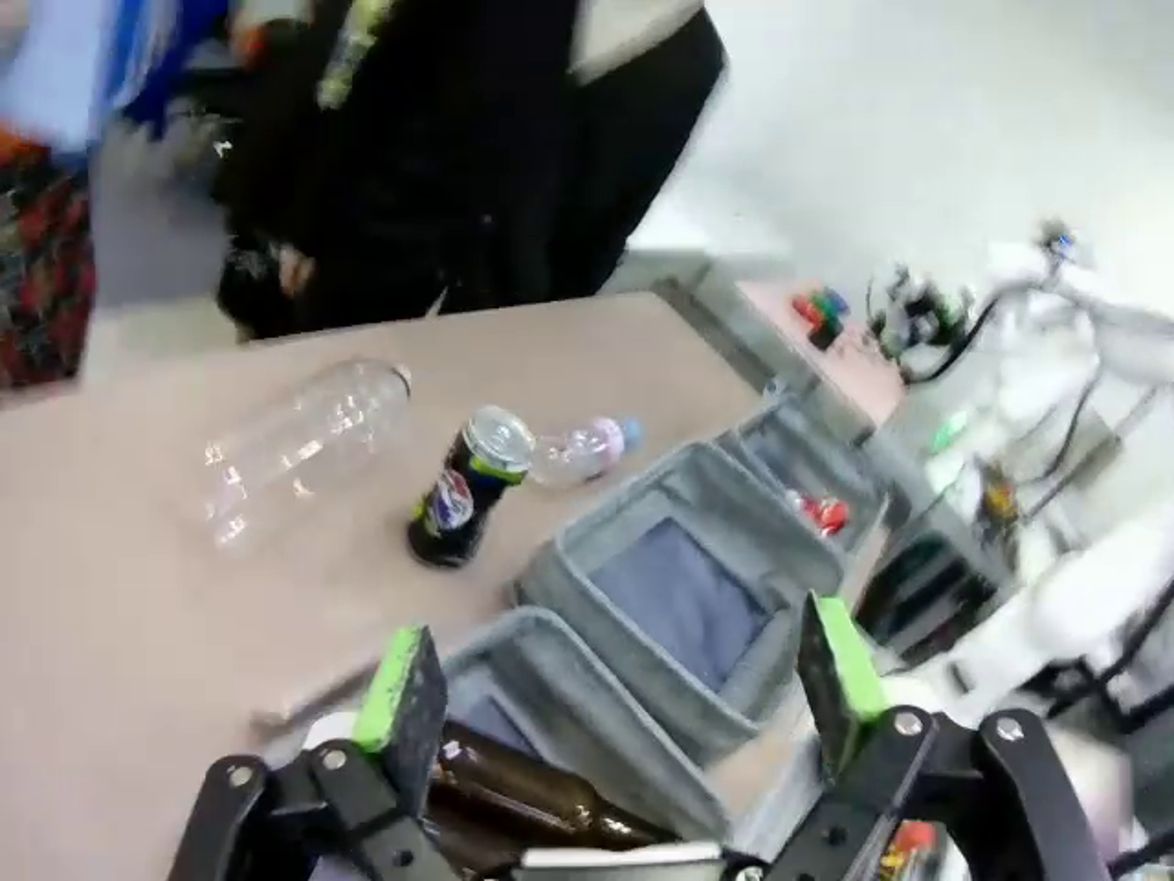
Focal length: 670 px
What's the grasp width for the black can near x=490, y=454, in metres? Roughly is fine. 0.05 metres
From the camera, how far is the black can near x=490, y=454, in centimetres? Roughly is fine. 45 centimetres
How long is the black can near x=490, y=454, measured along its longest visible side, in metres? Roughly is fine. 0.14 metres
